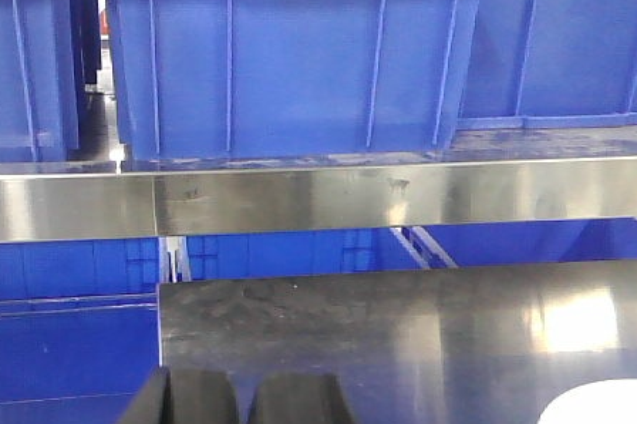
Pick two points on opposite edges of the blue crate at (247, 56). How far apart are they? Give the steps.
True size ≈ 32.0 cm
Edges: (113, 56), (468, 56)
Apparent size = 468 − 113 = 355 px
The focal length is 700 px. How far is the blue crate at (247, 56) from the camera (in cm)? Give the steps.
Depth = focal length × true size / apparent size = 700 × 32.0 / 355 = 63.1 cm
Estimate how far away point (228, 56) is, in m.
0.612
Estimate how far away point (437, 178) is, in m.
0.607
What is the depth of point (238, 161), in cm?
62.6
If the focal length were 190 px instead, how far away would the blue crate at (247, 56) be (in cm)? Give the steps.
Depth = focal length × true size / apparent size = 190 × 32.0 / 355 = 17.1 cm
